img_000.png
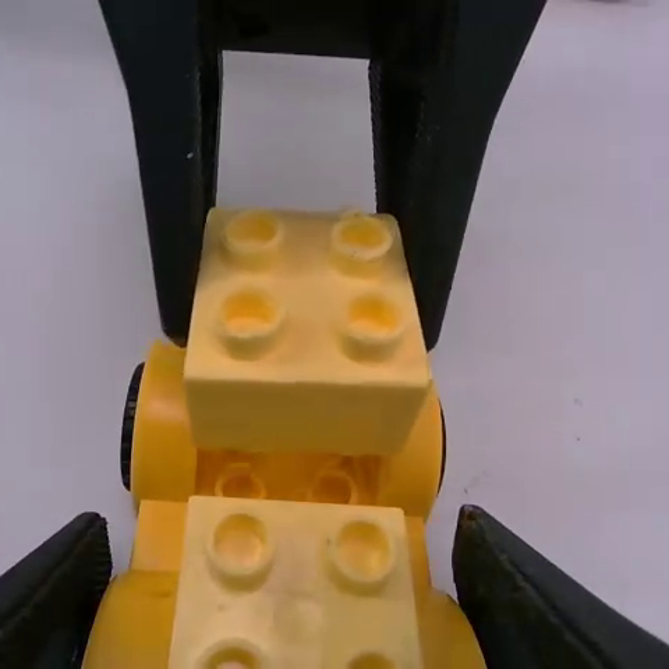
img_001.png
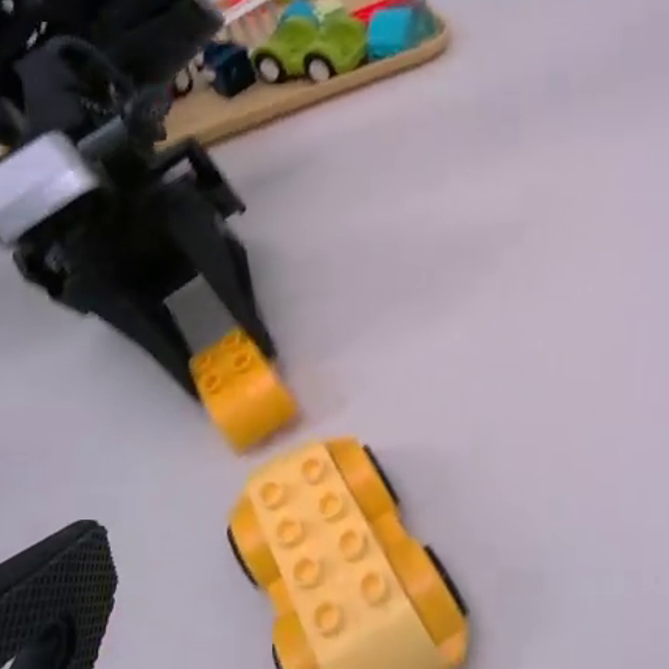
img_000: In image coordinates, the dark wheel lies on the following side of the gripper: left.
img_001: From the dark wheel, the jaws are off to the left as seen in the photo.
